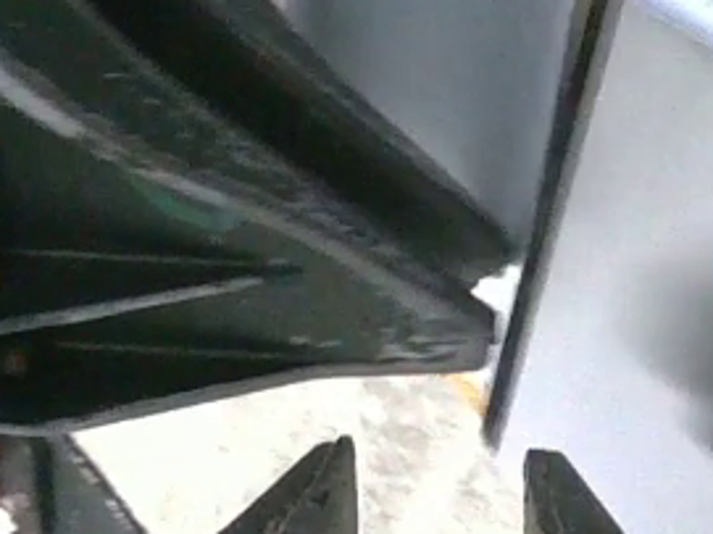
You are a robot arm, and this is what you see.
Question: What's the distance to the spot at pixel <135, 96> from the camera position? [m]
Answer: Maybe 0.148 metres.

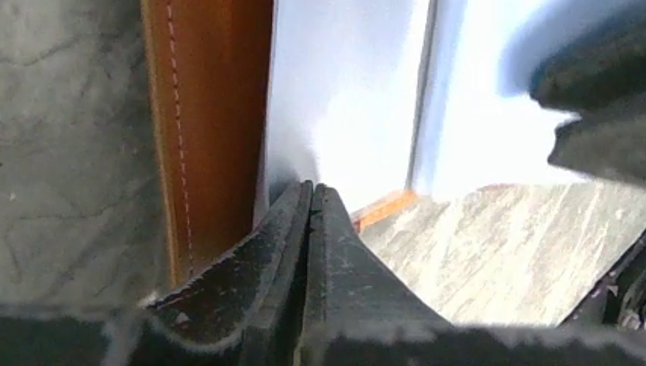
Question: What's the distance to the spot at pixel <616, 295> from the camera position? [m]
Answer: Maybe 0.398 metres.

